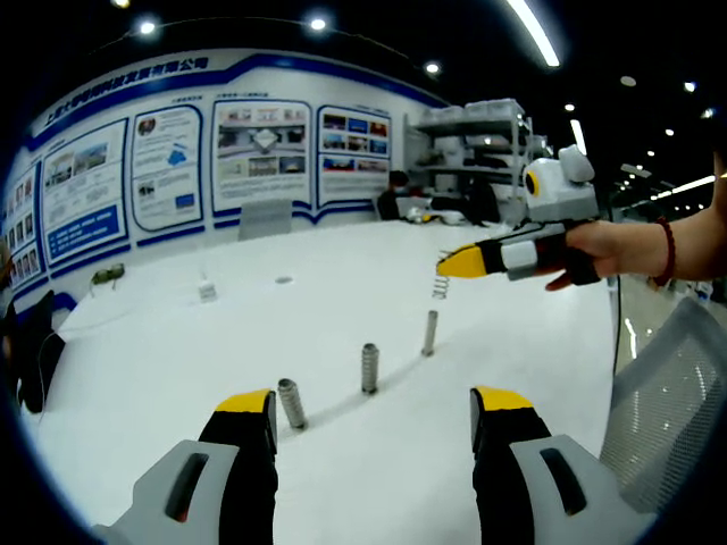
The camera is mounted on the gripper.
### Tell which is farther away: the point at (x=404, y=220) or the point at (x=546, y=410).
The point at (x=404, y=220)

### Tell me how far into the scene the bare pin near (x=431, y=332) sits, measured from the camera. (Unit: cm)
27.0 centimetres

### If I'm looking through this camera, how far away is the point at (x=187, y=262)? (Unit: cm)
66.0 centimetres

### If I'm looking through this camera, how far away is the point at (x=519, y=123)? (Unit: cm)
168.9 centimetres

